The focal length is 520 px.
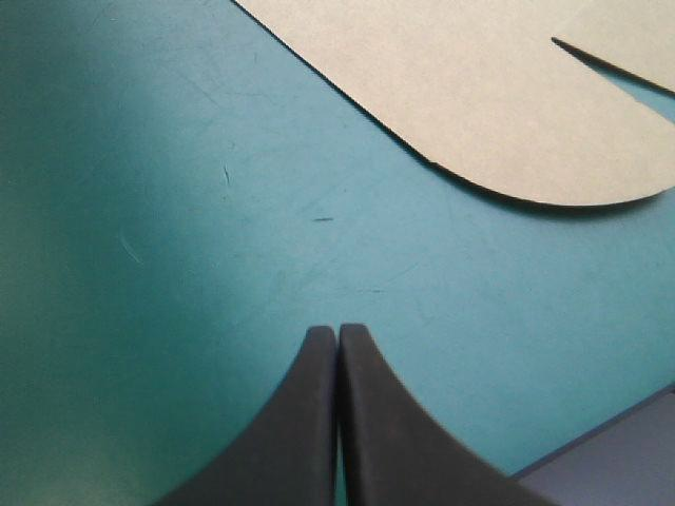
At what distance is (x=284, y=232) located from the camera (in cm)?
24.1

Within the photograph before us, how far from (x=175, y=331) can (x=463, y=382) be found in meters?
0.123

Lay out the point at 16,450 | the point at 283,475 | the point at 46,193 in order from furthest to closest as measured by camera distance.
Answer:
the point at 46,193 > the point at 16,450 > the point at 283,475

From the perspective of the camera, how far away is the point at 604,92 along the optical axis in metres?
0.275

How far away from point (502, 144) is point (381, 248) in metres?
0.083

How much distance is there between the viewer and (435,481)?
0.204 feet

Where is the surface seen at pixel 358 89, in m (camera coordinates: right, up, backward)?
(0.013, 0.072, -0.271)

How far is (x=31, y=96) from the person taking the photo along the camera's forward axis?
26.4cm

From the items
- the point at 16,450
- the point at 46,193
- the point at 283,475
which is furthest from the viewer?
the point at 46,193

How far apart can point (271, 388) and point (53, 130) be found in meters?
0.165

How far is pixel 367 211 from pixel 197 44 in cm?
12.9

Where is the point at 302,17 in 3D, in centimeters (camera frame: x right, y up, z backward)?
(-1.7, 11.5, -28.7)

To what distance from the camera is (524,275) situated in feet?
0.777

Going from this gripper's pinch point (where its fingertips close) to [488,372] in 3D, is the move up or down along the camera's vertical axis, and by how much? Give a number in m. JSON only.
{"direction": "down", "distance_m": 0.030}

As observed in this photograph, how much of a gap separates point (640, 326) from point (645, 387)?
0.085 feet

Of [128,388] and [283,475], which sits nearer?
[283,475]

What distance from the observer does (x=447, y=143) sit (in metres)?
0.261

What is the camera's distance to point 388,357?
0.222 metres

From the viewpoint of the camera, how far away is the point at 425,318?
0.749 ft

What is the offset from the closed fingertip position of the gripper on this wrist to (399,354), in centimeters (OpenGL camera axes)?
(2.7, -2.3, -10.2)

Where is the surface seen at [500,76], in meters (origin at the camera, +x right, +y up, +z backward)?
(0.088, 0.079, -0.276)

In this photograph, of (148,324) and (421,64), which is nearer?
(148,324)

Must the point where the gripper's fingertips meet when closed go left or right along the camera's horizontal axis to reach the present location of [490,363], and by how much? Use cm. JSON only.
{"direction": "right", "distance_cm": 6.5}

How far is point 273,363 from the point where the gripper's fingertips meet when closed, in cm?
10.6

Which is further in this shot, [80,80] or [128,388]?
[80,80]

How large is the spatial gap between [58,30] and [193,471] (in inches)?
9.14

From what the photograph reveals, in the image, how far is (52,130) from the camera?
25.7 centimetres
